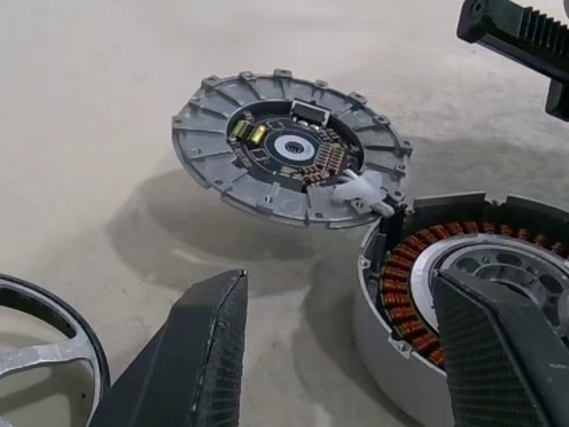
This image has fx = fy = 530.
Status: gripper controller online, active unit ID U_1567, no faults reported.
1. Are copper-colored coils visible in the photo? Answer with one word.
Yes
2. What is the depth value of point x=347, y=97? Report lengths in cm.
about 21.6 cm
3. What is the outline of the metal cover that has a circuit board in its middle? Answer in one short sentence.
It is round, like a disc.
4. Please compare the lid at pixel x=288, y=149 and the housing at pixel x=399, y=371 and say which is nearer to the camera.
the housing
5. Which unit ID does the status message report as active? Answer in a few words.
Unit ID U_1567
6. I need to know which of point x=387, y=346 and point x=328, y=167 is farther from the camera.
point x=328, y=167
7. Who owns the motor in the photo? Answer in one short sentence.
The photo can't show who owns the motor.
